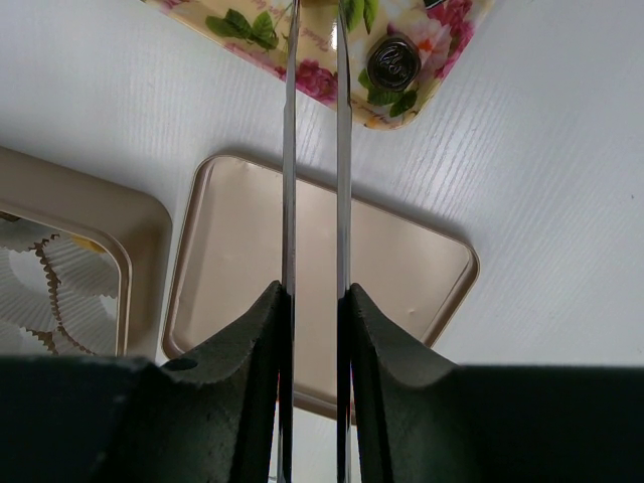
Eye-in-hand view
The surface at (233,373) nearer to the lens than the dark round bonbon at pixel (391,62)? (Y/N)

Y

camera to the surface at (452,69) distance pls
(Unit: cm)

About 20.4 centimetres

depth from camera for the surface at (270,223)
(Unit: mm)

About 256 millimetres

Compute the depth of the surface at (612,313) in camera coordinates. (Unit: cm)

About 26.4 centimetres

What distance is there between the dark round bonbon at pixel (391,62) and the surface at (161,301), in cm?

About 22.6 centimetres

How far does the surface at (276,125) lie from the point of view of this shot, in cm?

About 22.6 centimetres

